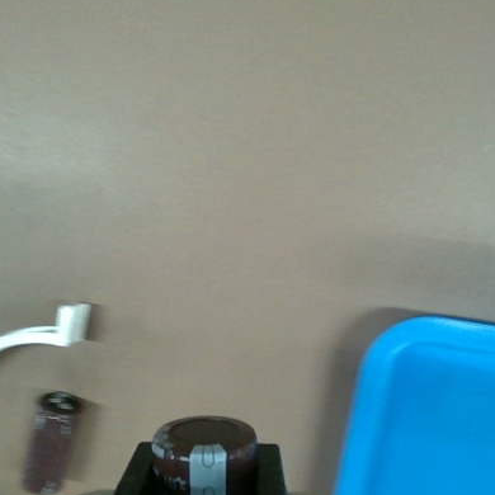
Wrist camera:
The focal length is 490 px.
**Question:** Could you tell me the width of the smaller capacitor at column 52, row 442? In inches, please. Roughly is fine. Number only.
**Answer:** 1

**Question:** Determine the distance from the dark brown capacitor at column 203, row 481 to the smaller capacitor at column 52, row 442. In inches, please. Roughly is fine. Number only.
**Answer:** 9

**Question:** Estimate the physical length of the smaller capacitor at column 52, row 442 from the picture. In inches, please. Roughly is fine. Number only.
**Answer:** 3

